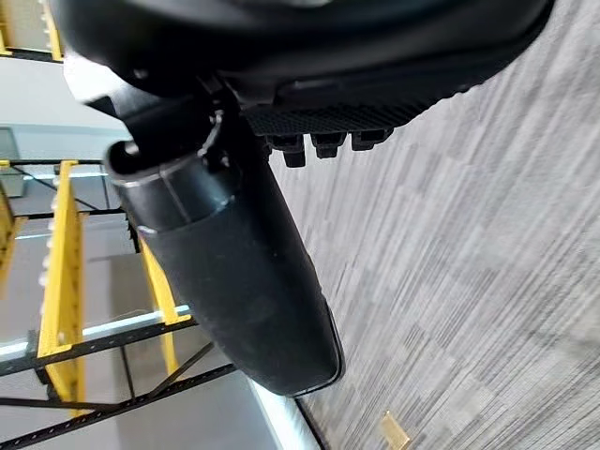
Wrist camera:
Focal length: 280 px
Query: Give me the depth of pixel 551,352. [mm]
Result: Its depth is about 549mm.
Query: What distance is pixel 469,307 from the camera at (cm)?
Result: Roughly 68.0cm.
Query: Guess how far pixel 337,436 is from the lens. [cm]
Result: Depth: 123.7cm.
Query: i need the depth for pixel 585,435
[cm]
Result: About 50.8cm from the camera.
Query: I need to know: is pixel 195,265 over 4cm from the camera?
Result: yes
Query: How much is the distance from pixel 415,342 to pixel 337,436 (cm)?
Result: roughly 72.5cm
